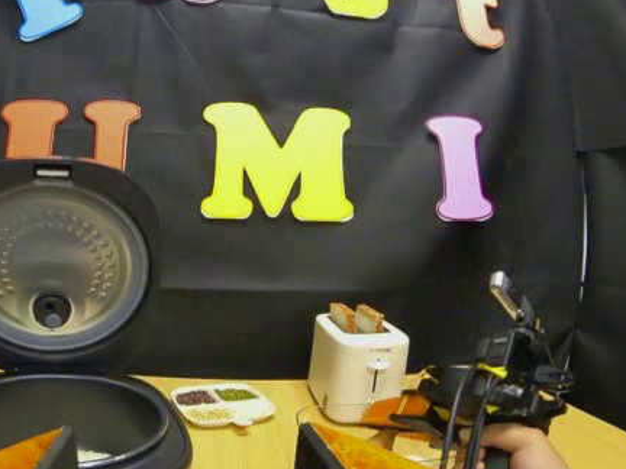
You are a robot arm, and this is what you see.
100 centimetres — is point (370, 316) closer than that to the camera? Yes or no? Answer: Yes
Taking point (144, 420) as the reference, how far behind it is point (389, 395) in depth, in cm? Roughly is fine. Say it as you would aloud. Answer: Twenty-nine centimetres
Which is the more distant of point (473, 191) and point (2, 155)? Answer: Point (473, 191)
How far into the scene is point (71, 99), counting from the camera, in cm? Roughly is fine. Say it as you would aloud. Answer: Eighty-three centimetres
What depth does the camera see point (267, 333) at, in cm? Roughly is fine. Say it as you would aloud. Answer: Ninety-three centimetres
